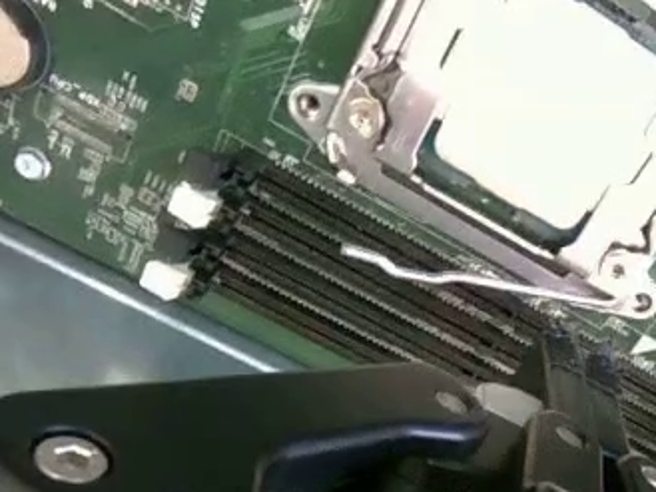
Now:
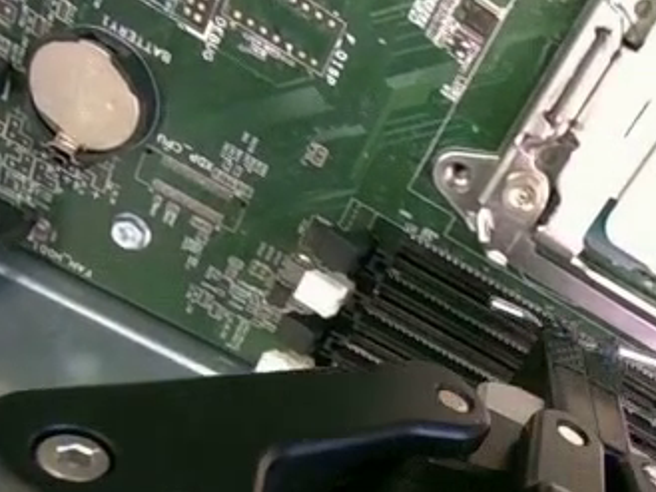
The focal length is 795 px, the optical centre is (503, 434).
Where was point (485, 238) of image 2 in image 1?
[334, 159]
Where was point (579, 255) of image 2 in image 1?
[415, 172]
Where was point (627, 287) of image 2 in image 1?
[463, 202]
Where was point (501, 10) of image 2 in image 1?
out of view
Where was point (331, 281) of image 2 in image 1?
[202, 196]
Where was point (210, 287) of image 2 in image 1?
[106, 214]
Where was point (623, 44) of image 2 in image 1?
out of view
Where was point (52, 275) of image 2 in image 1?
out of view
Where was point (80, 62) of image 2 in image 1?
out of view
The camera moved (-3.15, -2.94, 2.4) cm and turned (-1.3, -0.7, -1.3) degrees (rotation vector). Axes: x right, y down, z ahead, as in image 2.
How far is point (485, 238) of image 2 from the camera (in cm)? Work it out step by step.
Same point in image 1: (334, 159)
Lens distortion: small
With the camera's turn undone = (334, 159) rotated by (1.3, 0.7, 1.3) degrees = (349, 136)
Disparity in x = 349 - 485 = -136 px
Pixels from centre = 349 - 503 = -154 px
Depth = (focal length * move right - pixels from centre * move ahead) / disparity = (795 * (-3.15) - (-154) * 2.4) / (-136) = (-2504.25 - (-369.6)) / (-136) = -2134.65 / (-136) = 15.7 cm
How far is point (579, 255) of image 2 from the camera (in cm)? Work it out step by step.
Same point in image 1: (415, 172)
Lens distortion: small
With the camera's turn undone = (415, 172) rotated by (1.3, 0.7, 1.3) degrees = (430, 150)
Disparity in x = 430 - 579 = -149 px
Pixels from centre = 430 - 503 = -73 px
Depth = (focal length * move right - pixels from centre * move ahead) / disparity = (795 * (-3.15) - (-73) * 2.4) / (-149) = (-2504.25 - (-175.2)) / (-149) = -2329.05 / (-149) = 15.6 cm
